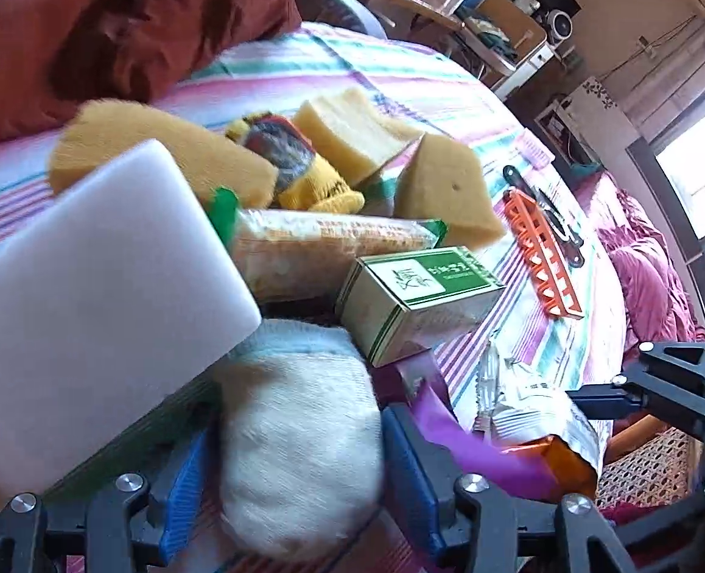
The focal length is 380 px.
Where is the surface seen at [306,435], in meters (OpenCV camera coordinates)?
(-0.012, 0.042, 0.098)

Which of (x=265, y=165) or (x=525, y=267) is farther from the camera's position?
(x=525, y=267)

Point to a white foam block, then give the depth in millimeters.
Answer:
(76,305), 74 millimeters

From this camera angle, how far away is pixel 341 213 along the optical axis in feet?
0.51

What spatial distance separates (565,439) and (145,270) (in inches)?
6.65

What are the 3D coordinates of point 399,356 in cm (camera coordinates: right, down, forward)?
(1.9, 2.7, 14.5)

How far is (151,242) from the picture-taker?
8.4 centimetres

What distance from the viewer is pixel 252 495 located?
0.09 metres

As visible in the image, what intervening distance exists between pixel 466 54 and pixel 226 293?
5.805 feet

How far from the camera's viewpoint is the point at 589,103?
2.14 metres

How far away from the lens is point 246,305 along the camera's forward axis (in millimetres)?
101

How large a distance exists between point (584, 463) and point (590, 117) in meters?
3.00

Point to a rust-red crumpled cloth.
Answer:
(64, 13)

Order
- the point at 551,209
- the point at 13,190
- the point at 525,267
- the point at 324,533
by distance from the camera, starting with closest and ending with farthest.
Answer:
1. the point at 324,533
2. the point at 13,190
3. the point at 525,267
4. the point at 551,209

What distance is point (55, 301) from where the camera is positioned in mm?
70

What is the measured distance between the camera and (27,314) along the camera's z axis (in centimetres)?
6.6

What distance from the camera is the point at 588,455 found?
135mm

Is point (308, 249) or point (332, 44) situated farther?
point (332, 44)

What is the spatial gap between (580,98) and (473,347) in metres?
2.93
